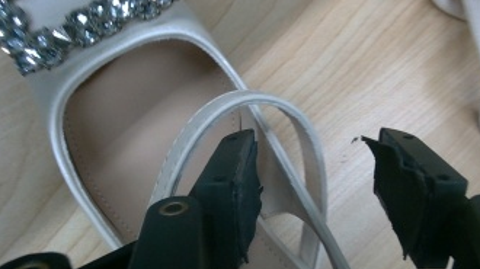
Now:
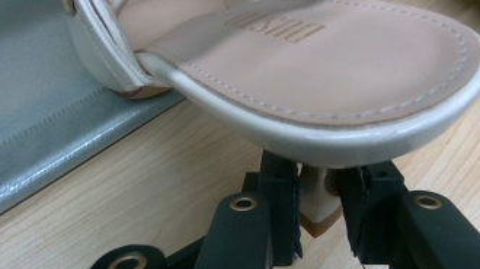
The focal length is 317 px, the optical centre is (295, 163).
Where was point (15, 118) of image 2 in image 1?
out of view
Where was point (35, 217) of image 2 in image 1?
out of view
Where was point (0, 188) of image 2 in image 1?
out of view
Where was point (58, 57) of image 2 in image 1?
out of view
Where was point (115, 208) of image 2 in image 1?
out of view
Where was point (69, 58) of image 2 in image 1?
out of view
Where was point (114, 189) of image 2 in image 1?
out of view
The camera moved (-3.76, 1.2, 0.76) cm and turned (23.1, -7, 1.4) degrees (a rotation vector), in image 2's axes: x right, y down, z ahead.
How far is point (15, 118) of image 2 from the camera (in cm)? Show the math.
In image 1: out of view, so can't triangulate
Depth ≈ 14.5 cm
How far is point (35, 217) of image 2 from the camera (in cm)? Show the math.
In image 1: out of view, so can't triangulate
Depth ≈ 13.2 cm
